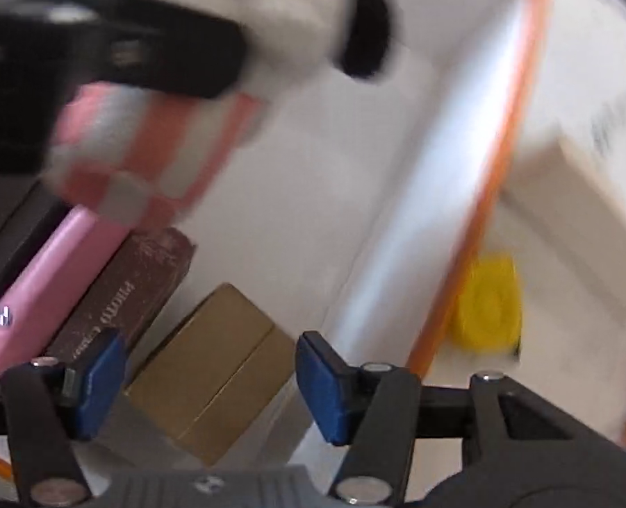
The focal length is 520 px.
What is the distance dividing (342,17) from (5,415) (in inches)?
4.12

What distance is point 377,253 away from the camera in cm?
26.2

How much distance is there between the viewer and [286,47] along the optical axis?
99mm

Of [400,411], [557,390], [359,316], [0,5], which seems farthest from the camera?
[557,390]

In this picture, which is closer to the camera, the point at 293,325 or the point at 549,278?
the point at 293,325

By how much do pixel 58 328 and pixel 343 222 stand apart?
0.538 ft

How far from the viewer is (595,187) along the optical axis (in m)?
0.27

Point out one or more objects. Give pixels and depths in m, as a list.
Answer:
- pink case (55,286): 0.146 m
- gold box (221,369): 0.185 m
- brown book (124,300): 0.157 m

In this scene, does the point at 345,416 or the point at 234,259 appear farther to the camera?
the point at 234,259

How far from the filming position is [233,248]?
255mm

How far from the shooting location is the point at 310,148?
0.28 m

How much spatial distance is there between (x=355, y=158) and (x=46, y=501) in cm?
25.4

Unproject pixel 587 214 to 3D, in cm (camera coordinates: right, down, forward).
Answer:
(17.1, -2.1, 28.9)

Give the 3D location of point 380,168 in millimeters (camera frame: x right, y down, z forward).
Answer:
(38, -47, 289)

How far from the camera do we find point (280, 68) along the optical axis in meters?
0.10

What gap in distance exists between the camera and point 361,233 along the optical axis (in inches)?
10.94

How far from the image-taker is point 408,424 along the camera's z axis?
0.08 m

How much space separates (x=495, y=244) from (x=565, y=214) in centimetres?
5.1
